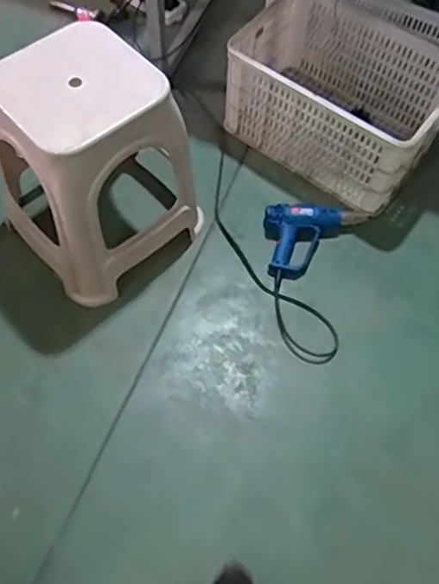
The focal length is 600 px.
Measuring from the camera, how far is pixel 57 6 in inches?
75.88

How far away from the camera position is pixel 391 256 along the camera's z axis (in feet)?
4.905

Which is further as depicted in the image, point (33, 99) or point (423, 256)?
point (423, 256)

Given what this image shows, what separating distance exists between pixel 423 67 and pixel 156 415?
1.142 meters

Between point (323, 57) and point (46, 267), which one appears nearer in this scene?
point (46, 267)

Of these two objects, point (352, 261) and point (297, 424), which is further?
point (352, 261)

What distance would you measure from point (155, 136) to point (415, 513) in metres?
0.931

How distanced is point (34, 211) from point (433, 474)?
112.1cm

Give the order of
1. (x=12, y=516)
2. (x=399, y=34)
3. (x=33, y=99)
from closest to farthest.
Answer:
(x=33, y=99) → (x=12, y=516) → (x=399, y=34)

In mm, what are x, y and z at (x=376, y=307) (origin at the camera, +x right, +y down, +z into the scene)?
(373, 35, 1435)

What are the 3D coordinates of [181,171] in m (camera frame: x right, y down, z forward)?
(-0.085, -0.266, 1.308)

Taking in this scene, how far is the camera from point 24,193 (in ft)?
5.154

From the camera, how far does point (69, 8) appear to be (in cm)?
192.9

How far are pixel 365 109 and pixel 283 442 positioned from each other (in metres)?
0.981

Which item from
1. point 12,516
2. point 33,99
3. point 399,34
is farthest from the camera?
point 399,34

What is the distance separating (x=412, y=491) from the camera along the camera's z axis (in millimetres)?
1287

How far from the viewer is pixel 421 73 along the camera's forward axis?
62.85 inches

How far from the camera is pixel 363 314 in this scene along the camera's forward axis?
4.698 ft

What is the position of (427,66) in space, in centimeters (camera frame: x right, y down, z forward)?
(56.1, -60.7, 158.1)

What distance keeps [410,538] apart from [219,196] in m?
0.901

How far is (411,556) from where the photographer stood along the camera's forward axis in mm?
1235

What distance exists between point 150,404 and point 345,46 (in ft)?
3.702

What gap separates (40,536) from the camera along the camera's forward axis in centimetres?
122.3
